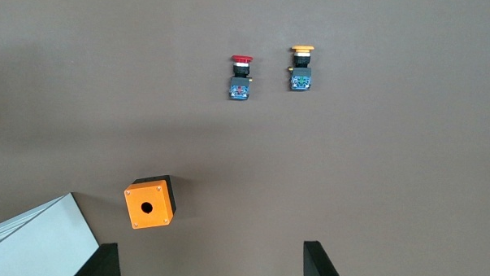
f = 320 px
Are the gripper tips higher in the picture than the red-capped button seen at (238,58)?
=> no
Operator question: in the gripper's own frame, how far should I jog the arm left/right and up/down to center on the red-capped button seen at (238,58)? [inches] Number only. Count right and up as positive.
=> 1.0, 5.7
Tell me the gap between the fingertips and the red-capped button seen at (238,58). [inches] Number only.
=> 17.2
